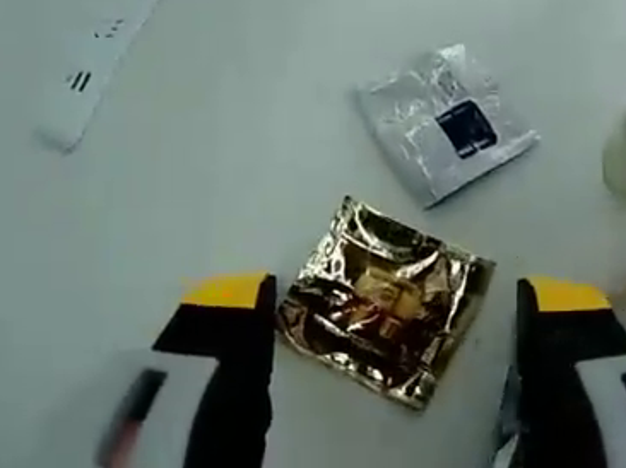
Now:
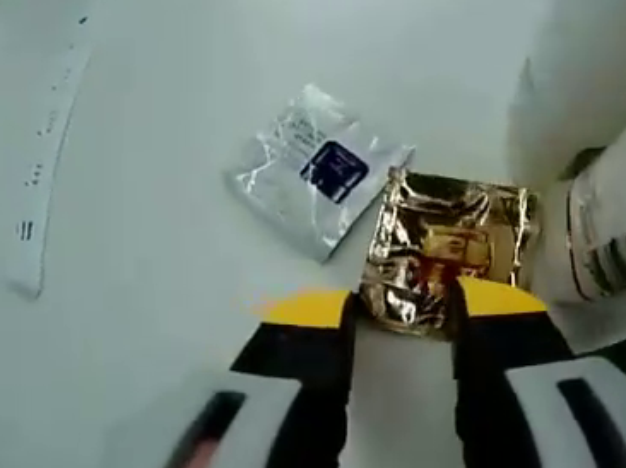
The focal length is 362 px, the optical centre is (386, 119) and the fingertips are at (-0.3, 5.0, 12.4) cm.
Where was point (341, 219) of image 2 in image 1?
[457, 175]
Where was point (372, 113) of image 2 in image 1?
[505, 90]
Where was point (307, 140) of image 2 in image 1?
[449, 91]
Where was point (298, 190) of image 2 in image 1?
[429, 131]
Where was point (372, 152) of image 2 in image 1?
[504, 126]
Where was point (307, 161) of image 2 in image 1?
[445, 110]
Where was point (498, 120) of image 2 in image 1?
[601, 130]
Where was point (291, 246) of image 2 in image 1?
[399, 183]
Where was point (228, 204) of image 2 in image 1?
[349, 123]
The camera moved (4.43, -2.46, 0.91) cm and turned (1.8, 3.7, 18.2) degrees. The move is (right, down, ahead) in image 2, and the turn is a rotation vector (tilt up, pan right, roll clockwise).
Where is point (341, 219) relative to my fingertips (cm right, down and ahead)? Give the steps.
Match in image 1: (457, 175)
Lens distortion: small
Corrected for the turn = (457, 175) rotated by (-1.8, -3.7, -18.2) degrees = (449, 165)
Shift in x = 449 - 341 = 108 px
Pixels from centre = 449 - 386 = 63 px
Depth = (focal length * move right - pixels from centre * move ahead) / shift = (362 * 4.43 - 63 * 0.91) / 108 = (1603.66 - 57.33) / 108 = 1546.33 / 108 = 14.3 cm
Right of the camera ≈ -1.9 cm
Down from the camera ≈ 4.1 cm
Offset = (right, down, depth) - fingertips = (-1.9, 4.1, 14.3) - (-0.3, 5.0, 12.4) = (-1.6, -0.9, 1.9) cm
If I closed now, would that point be between the fingertips? no
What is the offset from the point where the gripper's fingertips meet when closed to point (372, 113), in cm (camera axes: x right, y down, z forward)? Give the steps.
Match in image 1: (505, 90)
Lens distortion: small
Corrected for the turn = (505, 90) rotated by (-1.8, -3.7, -18.2) degrees = (467, 70)
Shift in x = 467 - 372 = 95 px
Pixels from centre = 467 - 386 = 81 px
Depth = (focal length * move right - pixels from centre * move ahead) / shift = (362 * 4.43 - 81 * 0.91) / 95 = (1603.66 - 73.71) / 95 = 1529.95 / 95 = 16.1 cm
Right of the camera = (x - centre x) * depth / focal length = (372 - 386) * 16.1 / 362 = -0.6 cm
Down from the camera = (y - centre y) * depth / focal length = (113 - 119) * 16.1 / 362 = -0.3 cm
Offset = (right, down, depth) - fingertips = (-0.6, -0.3, 16.1) - (-0.3, 5.0, 12.4) = (-0.3, -5.3, 3.7) cm
If I closed now, would that point be between the fingertips? no
